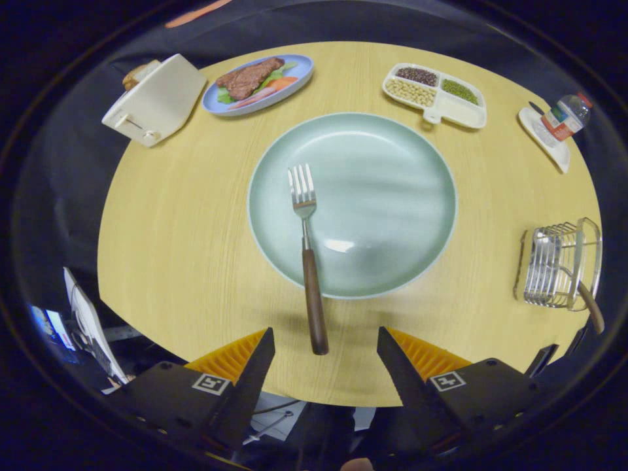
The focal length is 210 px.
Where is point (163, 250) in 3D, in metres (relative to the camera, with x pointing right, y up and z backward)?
(-0.223, -0.024, -0.250)

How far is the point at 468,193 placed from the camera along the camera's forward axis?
7.35 inches

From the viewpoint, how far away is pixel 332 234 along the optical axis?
204 mm

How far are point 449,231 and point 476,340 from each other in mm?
159

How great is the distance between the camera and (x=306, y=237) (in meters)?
0.19

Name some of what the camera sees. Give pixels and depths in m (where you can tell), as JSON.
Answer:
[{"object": "pale green plate", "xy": [390, 163], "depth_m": 0.202}, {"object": "plastic bottle", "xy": [566, 116]}, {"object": "brown-handled utensil", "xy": [591, 305]}, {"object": "cream toaster", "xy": [157, 97]}, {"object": "wire cutlery holder", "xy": [553, 264]}, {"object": "round wooden table", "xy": [180, 229], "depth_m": 0.248}]

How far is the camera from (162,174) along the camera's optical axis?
276 mm

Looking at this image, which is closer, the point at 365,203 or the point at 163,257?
the point at 365,203

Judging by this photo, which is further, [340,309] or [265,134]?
[265,134]

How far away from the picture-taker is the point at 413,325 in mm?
179

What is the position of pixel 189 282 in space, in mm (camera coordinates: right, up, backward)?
(-164, -69, -234)

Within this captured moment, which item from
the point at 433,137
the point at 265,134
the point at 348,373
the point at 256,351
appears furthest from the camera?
the point at 265,134

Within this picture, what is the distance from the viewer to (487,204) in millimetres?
179

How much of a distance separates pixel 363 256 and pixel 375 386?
180 millimetres

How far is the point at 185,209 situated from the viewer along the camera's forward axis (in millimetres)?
251

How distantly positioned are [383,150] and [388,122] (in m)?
0.04

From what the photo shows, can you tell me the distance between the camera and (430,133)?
206 millimetres

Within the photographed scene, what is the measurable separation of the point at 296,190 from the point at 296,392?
278mm
